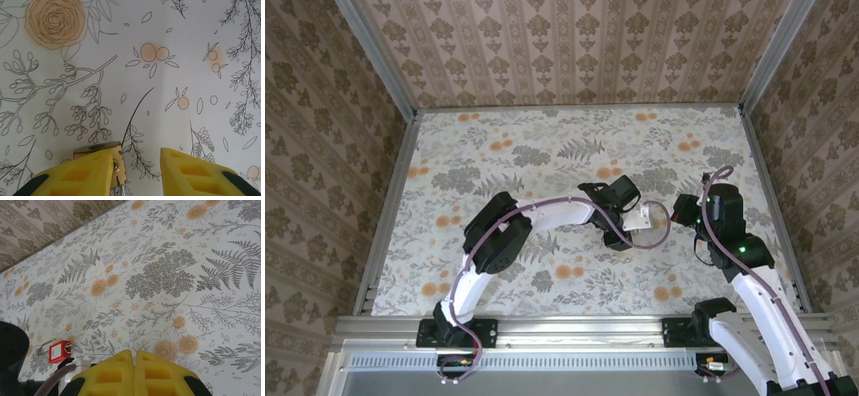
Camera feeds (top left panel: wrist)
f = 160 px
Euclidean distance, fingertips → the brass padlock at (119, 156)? That's about 0.010m.
